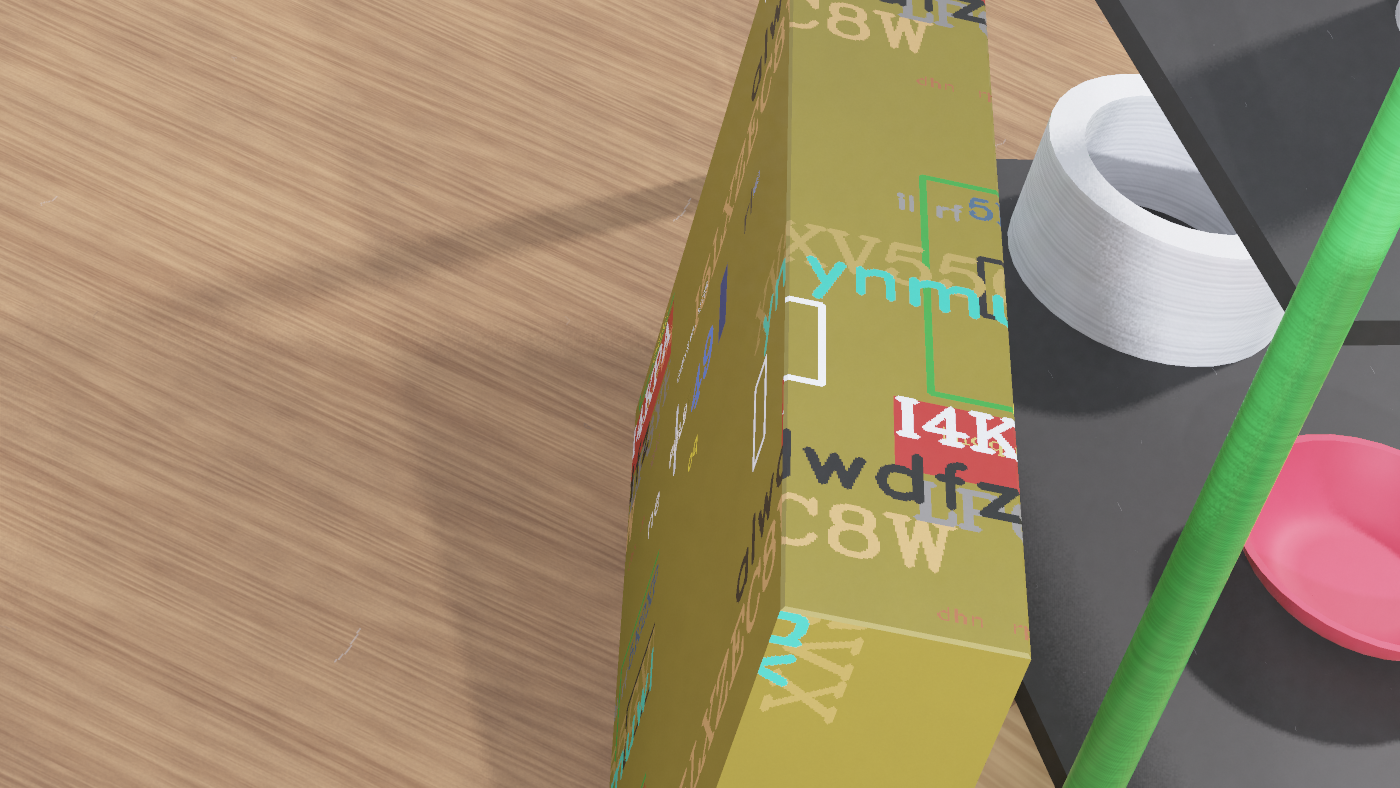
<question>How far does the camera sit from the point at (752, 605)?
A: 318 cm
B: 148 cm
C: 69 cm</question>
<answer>C: 69 cm</answer>
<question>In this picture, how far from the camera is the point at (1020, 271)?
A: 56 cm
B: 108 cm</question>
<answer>B: 108 cm</answer>
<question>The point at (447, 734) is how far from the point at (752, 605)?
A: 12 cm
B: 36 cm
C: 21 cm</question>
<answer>C: 21 cm</answer>
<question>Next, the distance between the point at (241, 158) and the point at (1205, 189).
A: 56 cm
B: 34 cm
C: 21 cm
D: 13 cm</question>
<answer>B: 34 cm</answer>
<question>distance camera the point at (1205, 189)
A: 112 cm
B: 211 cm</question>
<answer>A: 112 cm</answer>
